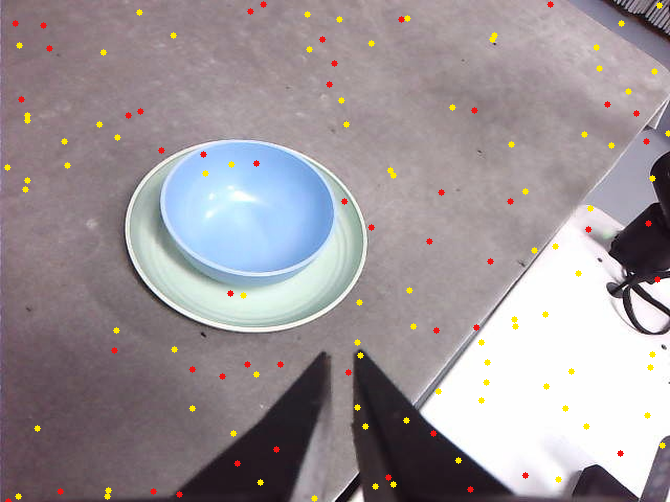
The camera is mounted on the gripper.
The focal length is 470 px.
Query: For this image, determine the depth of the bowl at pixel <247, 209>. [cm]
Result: Approximately 44.2 centimeters
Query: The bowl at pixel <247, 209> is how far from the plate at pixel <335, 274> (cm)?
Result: Approximately 10.4 centimeters
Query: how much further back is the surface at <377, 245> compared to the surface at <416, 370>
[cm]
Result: Approximately 6.6 centimeters
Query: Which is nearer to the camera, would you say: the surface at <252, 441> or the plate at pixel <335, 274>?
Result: The surface at <252, 441>
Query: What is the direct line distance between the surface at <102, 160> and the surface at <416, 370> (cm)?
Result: Approximately 33.7 centimeters
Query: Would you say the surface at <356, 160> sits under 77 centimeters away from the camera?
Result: Yes
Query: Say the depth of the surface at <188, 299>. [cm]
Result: Approximately 38.1 centimeters
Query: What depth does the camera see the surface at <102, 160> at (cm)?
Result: Approximately 43.7 centimeters
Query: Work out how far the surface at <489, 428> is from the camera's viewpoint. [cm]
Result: Approximately 38.1 centimeters
